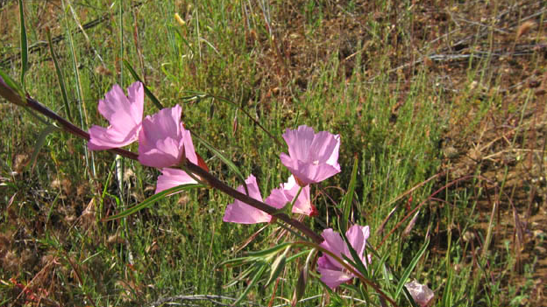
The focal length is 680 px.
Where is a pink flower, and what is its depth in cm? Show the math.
Position in the image: (118, 118)
Edges: (100, 150), (139, 82)
Apparent size = sqrt((139 - 100)^2 + (150 - 82)^2) = 78 px
Physical size: about 3.3 cm
Depth = focal length * physical size / apparent size = 680 * 3.3 / 78 = 28.8 cm
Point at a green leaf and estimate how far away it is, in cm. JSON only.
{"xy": [23, 38], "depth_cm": 30.1}
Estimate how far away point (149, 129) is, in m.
0.282
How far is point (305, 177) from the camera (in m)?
0.306
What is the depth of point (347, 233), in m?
0.334
